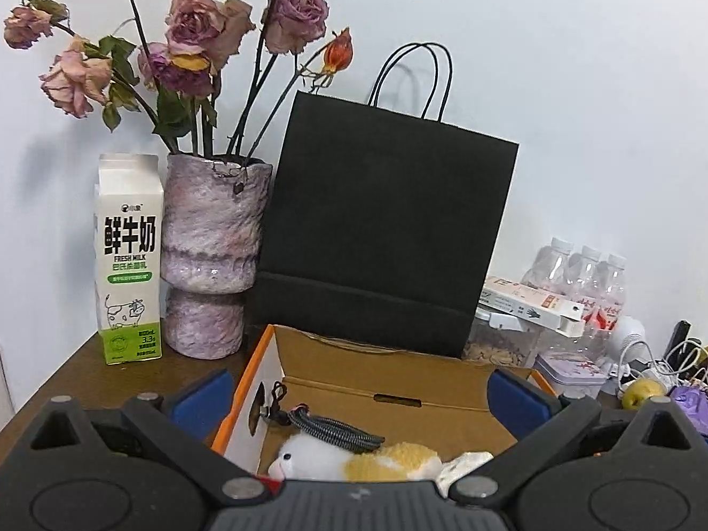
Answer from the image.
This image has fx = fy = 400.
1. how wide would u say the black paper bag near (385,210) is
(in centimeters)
24.8 centimeters
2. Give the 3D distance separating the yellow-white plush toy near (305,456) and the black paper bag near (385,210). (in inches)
10.1 inches
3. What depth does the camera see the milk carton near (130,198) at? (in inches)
13.7 inches
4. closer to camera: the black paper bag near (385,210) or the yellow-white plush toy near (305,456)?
The yellow-white plush toy
